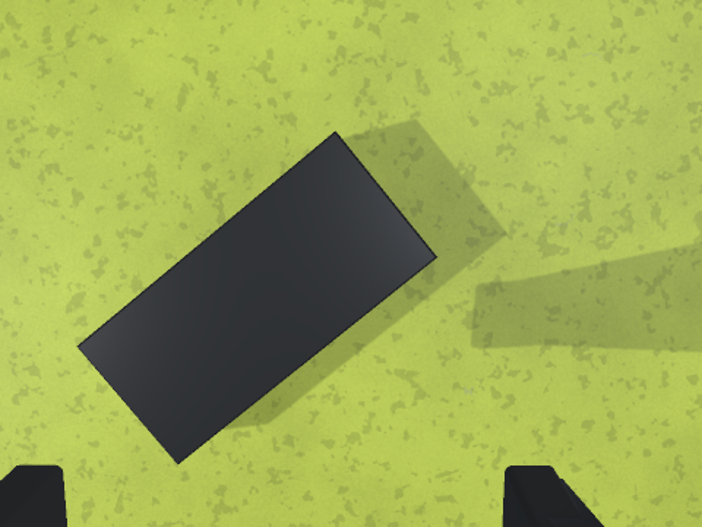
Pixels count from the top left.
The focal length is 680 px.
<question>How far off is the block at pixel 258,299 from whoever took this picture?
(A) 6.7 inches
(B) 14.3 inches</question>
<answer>A</answer>
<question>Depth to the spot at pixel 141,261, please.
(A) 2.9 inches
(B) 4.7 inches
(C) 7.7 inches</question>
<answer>C</answer>
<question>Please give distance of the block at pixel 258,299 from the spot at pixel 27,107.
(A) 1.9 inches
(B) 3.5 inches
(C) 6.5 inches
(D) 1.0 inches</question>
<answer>B</answer>
